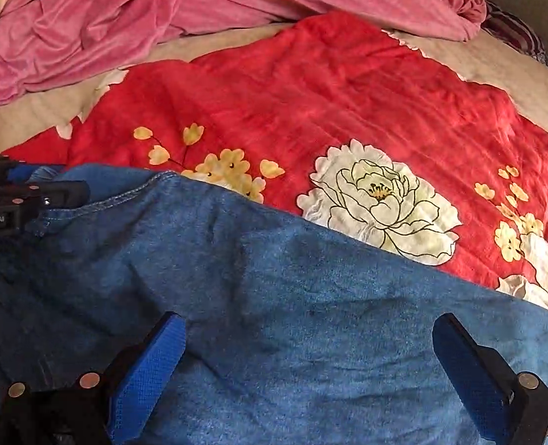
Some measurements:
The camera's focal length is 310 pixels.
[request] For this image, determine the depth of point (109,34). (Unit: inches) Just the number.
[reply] 13
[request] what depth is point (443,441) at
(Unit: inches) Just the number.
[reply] 4
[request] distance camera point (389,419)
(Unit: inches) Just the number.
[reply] 5
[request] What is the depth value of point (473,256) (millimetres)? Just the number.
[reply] 170
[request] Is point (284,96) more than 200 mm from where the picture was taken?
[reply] Yes.
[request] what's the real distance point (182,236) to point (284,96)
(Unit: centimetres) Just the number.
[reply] 17
